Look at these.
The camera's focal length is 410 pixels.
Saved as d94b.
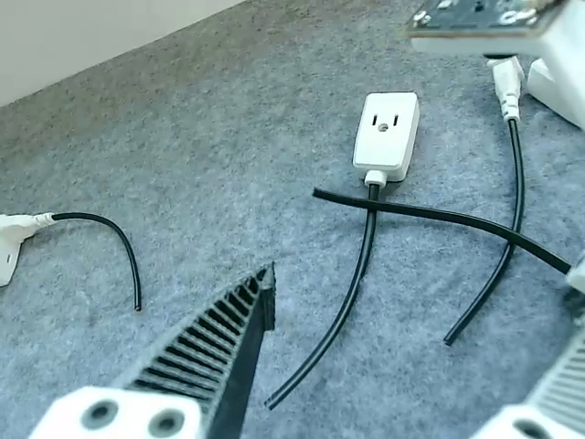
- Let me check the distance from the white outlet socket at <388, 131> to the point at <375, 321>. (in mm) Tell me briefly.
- roughly 103 millimetres
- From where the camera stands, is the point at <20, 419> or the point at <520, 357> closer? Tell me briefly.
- The point at <520, 357>, by the look of it.
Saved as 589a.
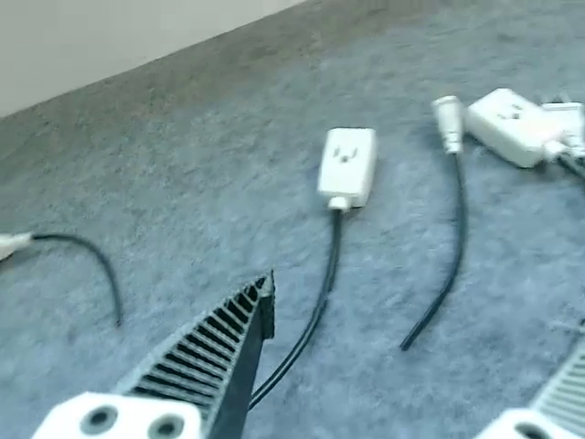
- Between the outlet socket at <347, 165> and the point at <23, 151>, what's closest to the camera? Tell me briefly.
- The outlet socket at <347, 165> is the nearer one.
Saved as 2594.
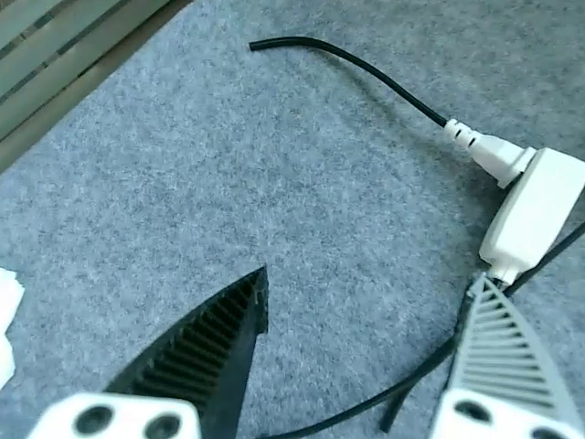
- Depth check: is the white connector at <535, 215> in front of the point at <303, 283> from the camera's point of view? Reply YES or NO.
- YES.
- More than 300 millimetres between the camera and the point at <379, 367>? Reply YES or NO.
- NO.
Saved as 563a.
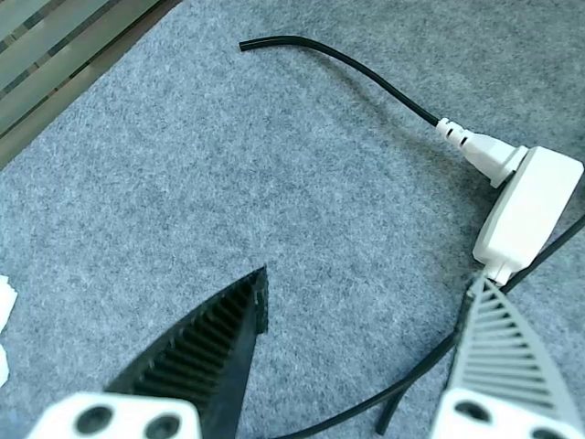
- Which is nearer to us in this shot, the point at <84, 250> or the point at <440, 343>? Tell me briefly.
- That would be the point at <440, 343>.
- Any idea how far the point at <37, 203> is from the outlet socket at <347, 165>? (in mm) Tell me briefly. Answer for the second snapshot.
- ~257 millimetres
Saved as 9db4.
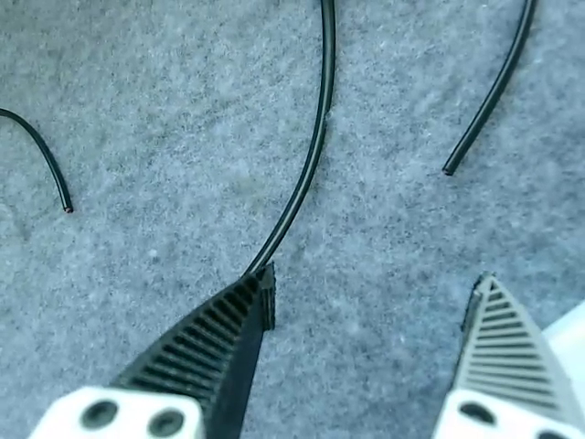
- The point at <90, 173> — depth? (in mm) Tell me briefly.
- Maybe 197 millimetres.
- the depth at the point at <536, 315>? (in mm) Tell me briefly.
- Around 124 millimetres.
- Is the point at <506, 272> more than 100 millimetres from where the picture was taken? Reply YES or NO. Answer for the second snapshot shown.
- YES.
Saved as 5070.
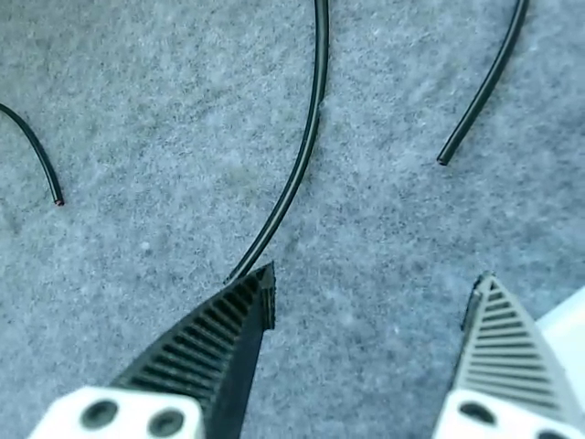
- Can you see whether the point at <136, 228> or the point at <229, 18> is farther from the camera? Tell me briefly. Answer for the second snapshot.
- I'd go with the point at <229, 18>.
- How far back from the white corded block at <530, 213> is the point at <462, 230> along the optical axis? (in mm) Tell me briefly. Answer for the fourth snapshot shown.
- Around 30 millimetres, I think.
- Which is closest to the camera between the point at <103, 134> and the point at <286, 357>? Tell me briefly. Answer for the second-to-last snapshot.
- Should be the point at <286, 357>.
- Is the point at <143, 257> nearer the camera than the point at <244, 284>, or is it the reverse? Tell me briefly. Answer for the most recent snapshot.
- The point at <244, 284> is closer.
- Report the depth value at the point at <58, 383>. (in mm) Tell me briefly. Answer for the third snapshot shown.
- About 201 millimetres.
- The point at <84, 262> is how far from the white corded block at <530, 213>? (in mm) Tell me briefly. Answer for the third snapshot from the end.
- approx 206 millimetres
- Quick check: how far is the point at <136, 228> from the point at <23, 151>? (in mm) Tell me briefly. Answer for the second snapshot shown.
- Estimated: 182 millimetres.
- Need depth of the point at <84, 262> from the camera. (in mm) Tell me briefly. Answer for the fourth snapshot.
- I'd say 213 millimetres.
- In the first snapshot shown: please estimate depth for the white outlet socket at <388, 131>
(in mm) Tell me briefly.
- The depth is 227 millimetres.
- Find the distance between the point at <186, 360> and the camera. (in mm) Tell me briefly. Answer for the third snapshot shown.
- The point at <186, 360> sits about 90 millimetres away.
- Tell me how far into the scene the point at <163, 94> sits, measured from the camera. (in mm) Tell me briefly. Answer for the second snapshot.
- 383 millimetres or so.
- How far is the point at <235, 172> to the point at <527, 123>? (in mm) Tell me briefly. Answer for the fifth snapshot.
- The distance is about 105 millimetres.
